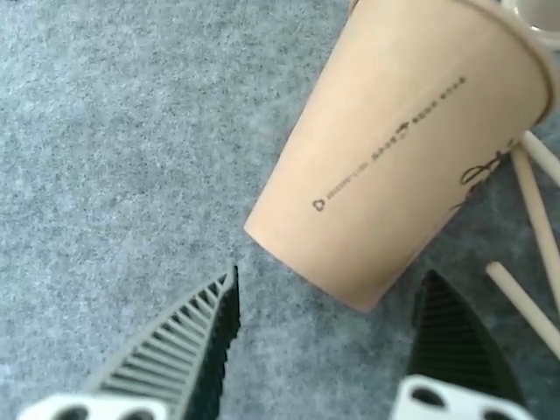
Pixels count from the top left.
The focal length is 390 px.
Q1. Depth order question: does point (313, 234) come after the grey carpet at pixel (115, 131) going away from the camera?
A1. No

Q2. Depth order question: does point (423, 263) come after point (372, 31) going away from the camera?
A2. Yes

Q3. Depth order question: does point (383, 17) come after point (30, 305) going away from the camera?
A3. No

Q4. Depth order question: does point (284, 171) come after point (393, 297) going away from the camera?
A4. No

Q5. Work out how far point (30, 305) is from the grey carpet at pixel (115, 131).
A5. About 9.3 cm

